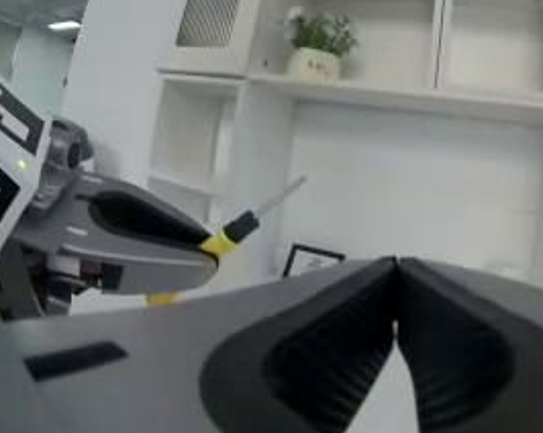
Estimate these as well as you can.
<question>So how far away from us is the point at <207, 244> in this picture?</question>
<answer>24.7 centimeters.</answer>
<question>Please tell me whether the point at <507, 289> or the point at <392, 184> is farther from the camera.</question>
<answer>The point at <392, 184>.</answer>
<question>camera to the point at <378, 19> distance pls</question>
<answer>67.9 centimeters.</answer>
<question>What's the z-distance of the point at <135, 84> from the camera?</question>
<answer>117.4 centimeters.</answer>
